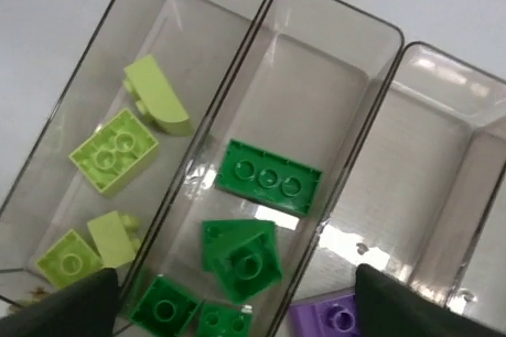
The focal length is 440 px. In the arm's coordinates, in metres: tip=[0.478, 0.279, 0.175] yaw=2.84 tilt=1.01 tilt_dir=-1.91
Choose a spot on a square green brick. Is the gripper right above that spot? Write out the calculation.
Square green brick: pixel (71, 259)
Where the gripper would land: (234, 276)
Gap right in the image: about -0.100 m
Gap up in the image: about 0.011 m
Image right, in the arm's axes = (cos(yaw), sin(yaw)) = (cos(2.84), sin(2.84)) = (-0.955, 0.297)
Image up, in the arm's axes = (-sin(yaw), cos(yaw)) = (-0.297, -0.955)
Move = gap right * image right + gap up * image up = -0.100 * (-0.955, 0.297) + 0.011 * (-0.297, -0.955) = (0.092, -0.040) m
Goal = tip + move = (0.478, 0.279) + (0.092, -0.040) = (0.570, 0.239) m
Length of the move = sqrt(0.092^2 + (-0.040)^2) = 0.100 m
Lined up (within 0.02 m)? 0.100 >= 0.02, so no
